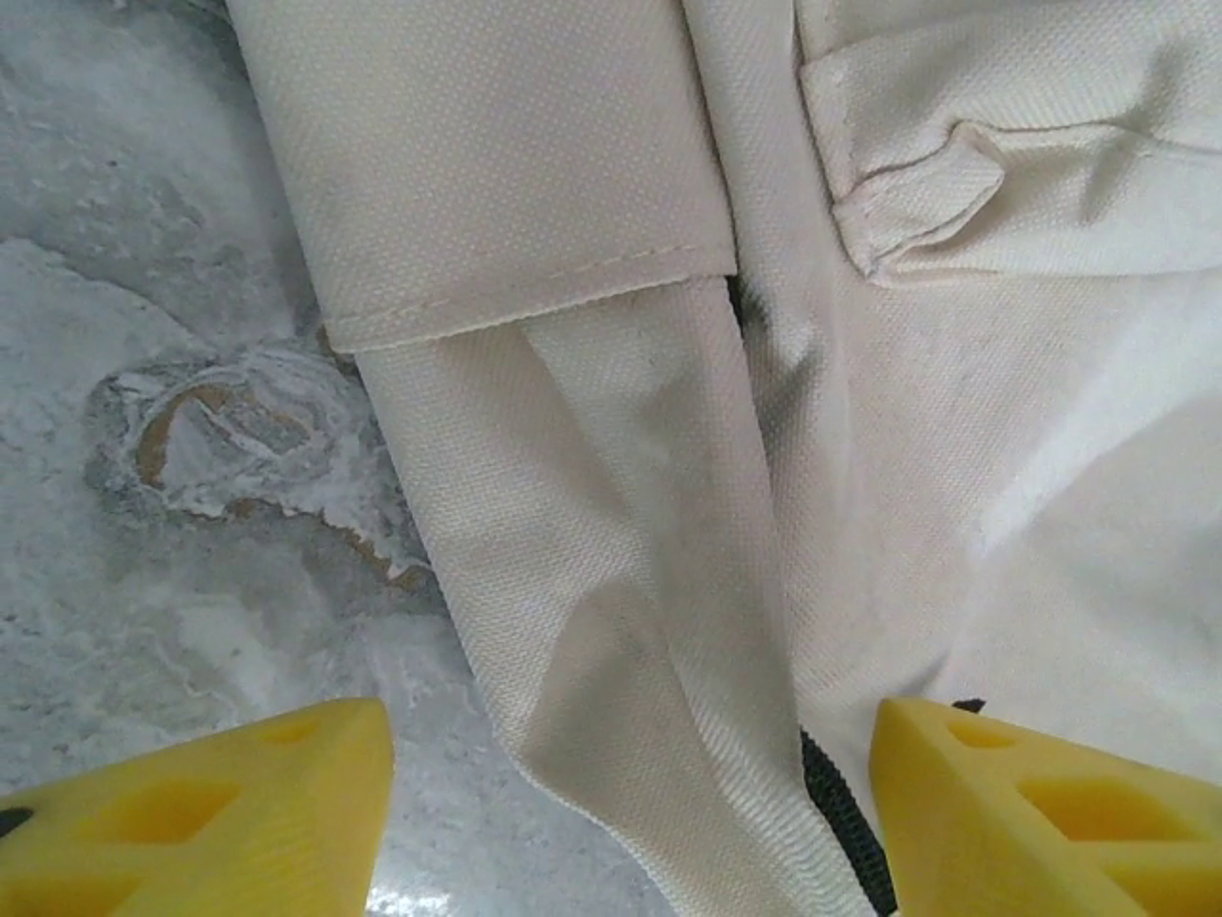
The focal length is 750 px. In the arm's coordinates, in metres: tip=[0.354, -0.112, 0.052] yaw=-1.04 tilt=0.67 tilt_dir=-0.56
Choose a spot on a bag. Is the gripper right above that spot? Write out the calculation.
Bag: at (575, 191)
Going straight down, the gripper lands at: (556, 685)
Offset right in the image ≈ 0.001 m
Offset up in the image ≈ 0.068 m
Image right, in the arm's axes = (cos(yaw), sin(yaw)) = (cos(-1.04), sin(-1.04)) = (0.506, -0.862)
Image up, in the arm's axes = (-sin(yaw), cos(yaw)) = (0.862, 0.506)
Move = offset right * image right + offset up * image up = 0.001 * (0.506, -0.862) + 0.068 * (0.862, 0.506) = (0.059, 0.034) m
Goal = tip + move = (0.354, -0.112) + (0.059, 0.034) = (0.413, -0.078) m
Length of the move = sqrt(0.059^2 + 0.034^2) = 0.068 m
Lined up (within 0.02 m)? 0.068 >= 0.02, so no
